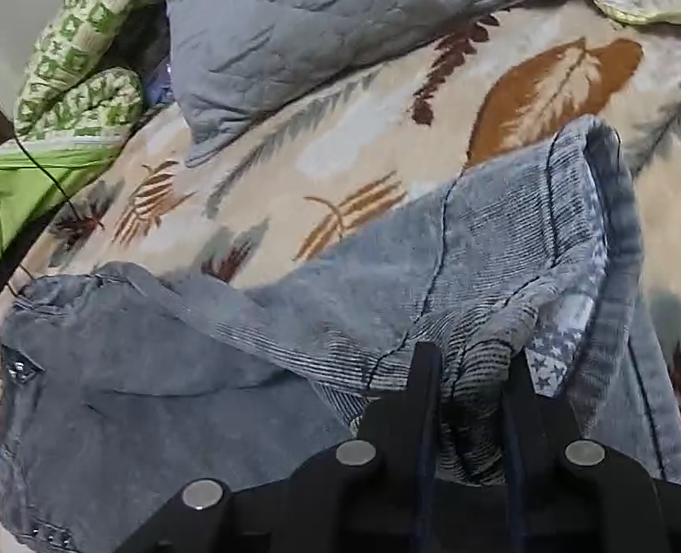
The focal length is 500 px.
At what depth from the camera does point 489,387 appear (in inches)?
4.17

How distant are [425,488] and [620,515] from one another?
0.032m

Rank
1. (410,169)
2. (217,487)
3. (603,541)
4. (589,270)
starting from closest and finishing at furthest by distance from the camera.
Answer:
(603,541)
(217,487)
(589,270)
(410,169)

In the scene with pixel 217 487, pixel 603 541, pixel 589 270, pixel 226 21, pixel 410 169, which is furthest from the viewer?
pixel 226 21

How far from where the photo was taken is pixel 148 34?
0.772 metres

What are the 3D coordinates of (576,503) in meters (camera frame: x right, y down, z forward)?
(0.035, 0.038, 0.068)

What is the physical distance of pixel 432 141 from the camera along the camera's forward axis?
37.0cm

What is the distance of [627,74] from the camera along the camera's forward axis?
11.66 inches

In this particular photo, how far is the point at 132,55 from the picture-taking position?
777 mm

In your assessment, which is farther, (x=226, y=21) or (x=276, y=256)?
(x=226, y=21)

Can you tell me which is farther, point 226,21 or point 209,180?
point 209,180

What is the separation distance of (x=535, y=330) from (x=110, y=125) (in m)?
0.745

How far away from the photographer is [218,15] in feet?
1.640

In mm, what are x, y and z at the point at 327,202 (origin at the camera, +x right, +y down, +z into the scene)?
(-11, -58, 398)

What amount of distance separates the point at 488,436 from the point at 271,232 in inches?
13.06

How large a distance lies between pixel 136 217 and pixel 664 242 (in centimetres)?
57.4

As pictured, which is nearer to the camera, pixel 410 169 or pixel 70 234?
pixel 410 169

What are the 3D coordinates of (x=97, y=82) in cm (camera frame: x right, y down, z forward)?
(-40.4, -28.6, 69.1)

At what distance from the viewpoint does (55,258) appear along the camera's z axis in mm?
700

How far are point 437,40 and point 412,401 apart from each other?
1.418ft

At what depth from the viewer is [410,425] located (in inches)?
3.58

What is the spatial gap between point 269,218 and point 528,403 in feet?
1.188

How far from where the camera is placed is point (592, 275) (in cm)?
11.8
